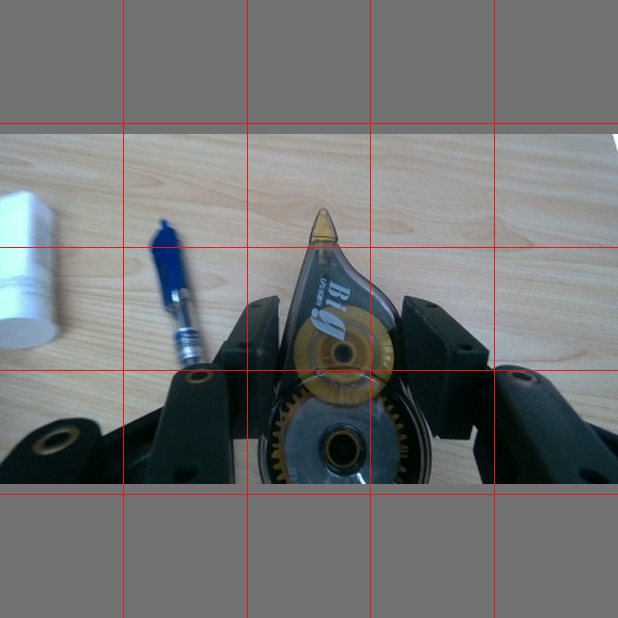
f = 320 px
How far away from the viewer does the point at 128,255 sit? 18.1 centimeters
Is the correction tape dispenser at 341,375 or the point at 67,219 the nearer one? the correction tape dispenser at 341,375
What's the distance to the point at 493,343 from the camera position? 15.3 centimeters
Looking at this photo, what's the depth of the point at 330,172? 21.0 centimeters
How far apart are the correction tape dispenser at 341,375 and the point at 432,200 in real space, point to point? 15.6 centimeters
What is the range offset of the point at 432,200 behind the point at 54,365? 4.5 centimeters
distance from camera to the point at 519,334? 15.5 centimeters
